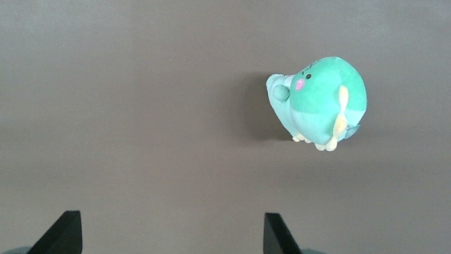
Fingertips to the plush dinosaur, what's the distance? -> 31.9 cm
